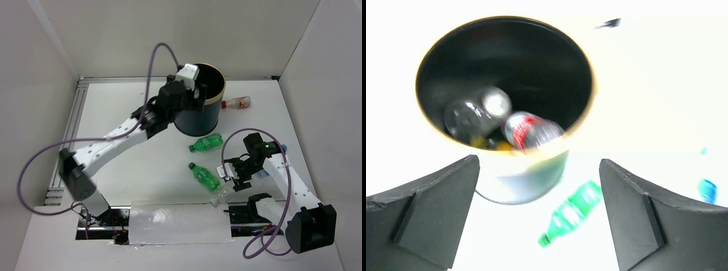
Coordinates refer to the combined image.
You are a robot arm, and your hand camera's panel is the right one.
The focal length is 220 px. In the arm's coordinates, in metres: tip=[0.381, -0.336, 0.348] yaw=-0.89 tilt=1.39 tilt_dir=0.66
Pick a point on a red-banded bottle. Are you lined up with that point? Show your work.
Red-banded bottle: pixel (533, 130)
Going straight down, the gripper lands at: (524, 225)
Gap right in the image ≈ 0.002 m
Gap up in the image ≈ 0.114 m
Image right, in the arm's axes = (cos(yaw), sin(yaw)) = (cos(-0.89), sin(-0.89)) = (0.629, -0.777)
Image up, in the arm's axes = (-sin(yaw), cos(yaw)) = (0.777, 0.629)
Move = gap right × image right + gap up × image up = 0.002 × (0.629, -0.777) + 0.114 × (0.777, 0.629) = (0.090, 0.070) m
New position = tip + move = (0.381, -0.336) + (0.090, 0.070) = (0.471, -0.266) m
Distance to move = √(0.090² + 0.070²) = 0.114 m
Lined up (within 0.02 m)? 0.114 ≥ 0.02, so no
